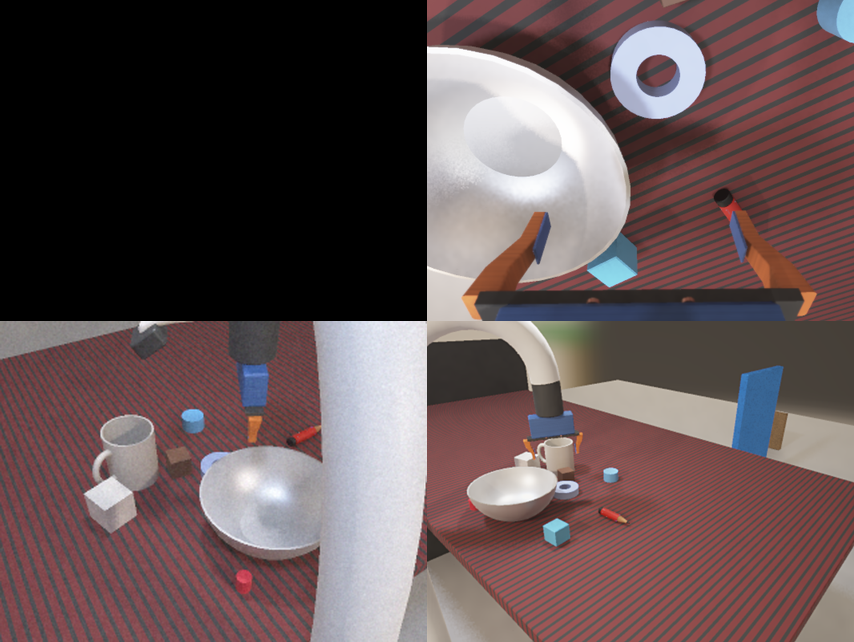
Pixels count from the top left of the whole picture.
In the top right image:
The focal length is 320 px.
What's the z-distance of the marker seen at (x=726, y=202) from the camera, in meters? ~0.307 meters
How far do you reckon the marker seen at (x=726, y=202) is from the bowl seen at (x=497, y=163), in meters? ~0.215 meters
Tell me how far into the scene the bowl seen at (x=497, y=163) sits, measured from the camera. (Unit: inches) ~11.2 inches
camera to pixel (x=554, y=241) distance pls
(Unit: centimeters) ~28.7 centimeters
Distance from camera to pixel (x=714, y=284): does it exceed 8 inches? yes
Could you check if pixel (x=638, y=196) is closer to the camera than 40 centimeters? yes
